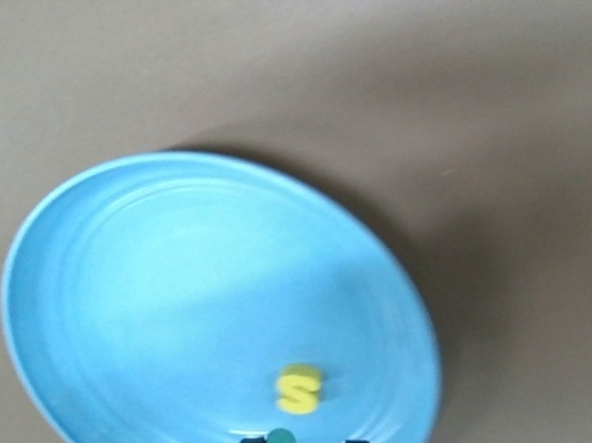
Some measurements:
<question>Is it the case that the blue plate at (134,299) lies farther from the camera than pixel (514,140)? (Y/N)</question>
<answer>Y</answer>
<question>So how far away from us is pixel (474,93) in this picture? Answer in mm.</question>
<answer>202 millimeters</answer>
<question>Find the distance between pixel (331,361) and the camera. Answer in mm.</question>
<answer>250 millimeters</answer>
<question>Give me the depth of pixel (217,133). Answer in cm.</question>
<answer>23.0 centimeters</answer>
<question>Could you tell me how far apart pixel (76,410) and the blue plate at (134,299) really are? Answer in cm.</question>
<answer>7.1 centimeters</answer>
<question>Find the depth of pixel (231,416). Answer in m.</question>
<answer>0.276 meters</answer>
